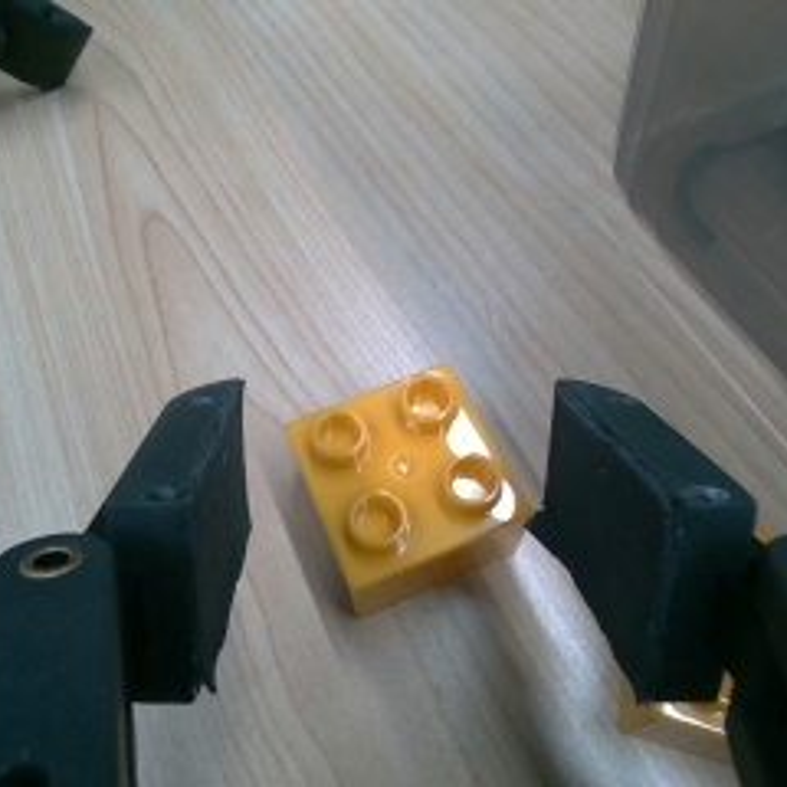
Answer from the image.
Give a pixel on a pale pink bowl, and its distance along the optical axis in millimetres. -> I can't answer that: there isn't a pale pink bowl in the photo.
how wide the orange four-stud brick at (408, 483) is? -> I'd put it at 31mm.
